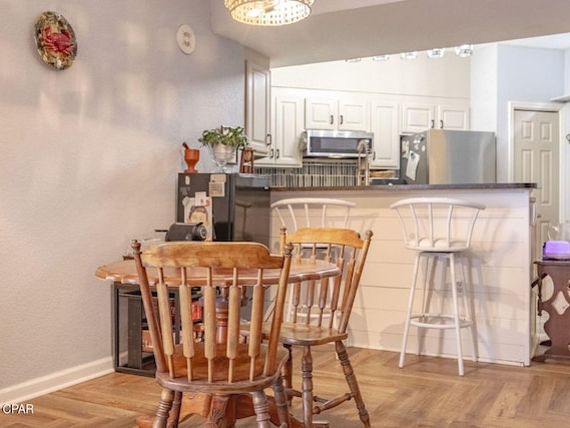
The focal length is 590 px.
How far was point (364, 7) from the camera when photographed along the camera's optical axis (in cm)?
366

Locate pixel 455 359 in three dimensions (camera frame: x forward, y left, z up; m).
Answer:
(3.65, -1.06, -0.90)

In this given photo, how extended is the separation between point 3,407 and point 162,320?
1499 millimetres

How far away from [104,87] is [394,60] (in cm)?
439

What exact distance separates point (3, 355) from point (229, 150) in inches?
74.3

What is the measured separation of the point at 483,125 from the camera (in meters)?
7.06

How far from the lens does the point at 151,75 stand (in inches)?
143

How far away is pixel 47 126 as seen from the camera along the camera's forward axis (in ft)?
9.62

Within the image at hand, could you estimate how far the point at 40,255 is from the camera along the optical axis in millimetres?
2907

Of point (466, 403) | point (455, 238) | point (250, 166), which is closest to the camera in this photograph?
point (466, 403)

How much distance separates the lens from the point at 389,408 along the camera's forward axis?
2.69 meters

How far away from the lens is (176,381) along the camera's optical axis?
1.68 metres

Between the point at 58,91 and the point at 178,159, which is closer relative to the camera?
the point at 58,91

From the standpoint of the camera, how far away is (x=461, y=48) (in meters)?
4.86

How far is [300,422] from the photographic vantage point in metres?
2.24

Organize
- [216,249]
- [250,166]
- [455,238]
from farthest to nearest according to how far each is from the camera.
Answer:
[250,166], [455,238], [216,249]

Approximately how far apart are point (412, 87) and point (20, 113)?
5.03m

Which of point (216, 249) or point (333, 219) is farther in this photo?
point (333, 219)

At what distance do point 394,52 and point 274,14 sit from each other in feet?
7.29

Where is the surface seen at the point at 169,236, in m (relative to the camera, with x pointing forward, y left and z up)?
(3.35, 0.66, -0.13)

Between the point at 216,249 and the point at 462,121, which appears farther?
the point at 462,121

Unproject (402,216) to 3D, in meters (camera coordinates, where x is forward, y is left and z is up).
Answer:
(3.82, -0.76, -0.01)

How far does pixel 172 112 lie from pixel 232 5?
1.50m
